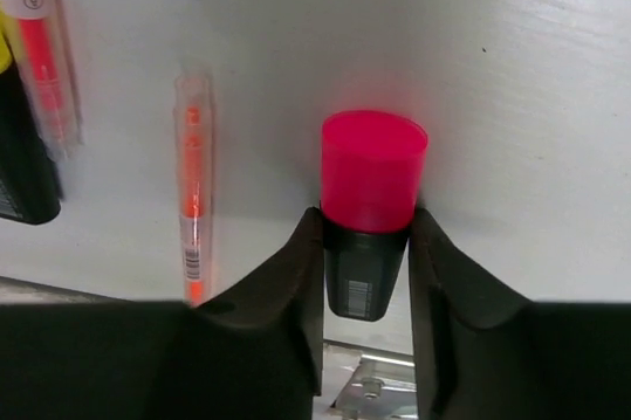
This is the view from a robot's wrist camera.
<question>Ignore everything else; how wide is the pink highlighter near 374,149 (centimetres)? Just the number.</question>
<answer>2.5</answer>
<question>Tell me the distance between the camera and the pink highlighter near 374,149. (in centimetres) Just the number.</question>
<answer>11.0</answer>
